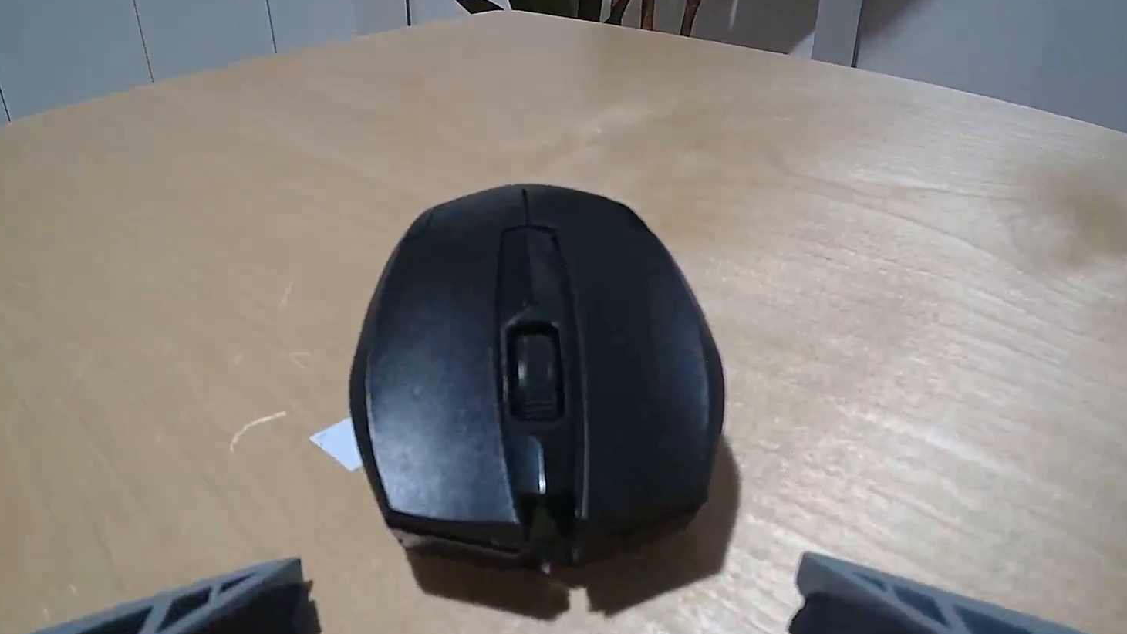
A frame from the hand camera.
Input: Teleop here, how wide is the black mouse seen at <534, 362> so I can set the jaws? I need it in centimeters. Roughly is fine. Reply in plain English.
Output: A grasp on the black mouse seen at <534, 362> requires a jaw opening of about 6 centimeters.
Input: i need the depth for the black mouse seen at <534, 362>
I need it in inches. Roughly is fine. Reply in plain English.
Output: The estimated depth of the black mouse seen at <534, 362> from the camera is 5 inches.
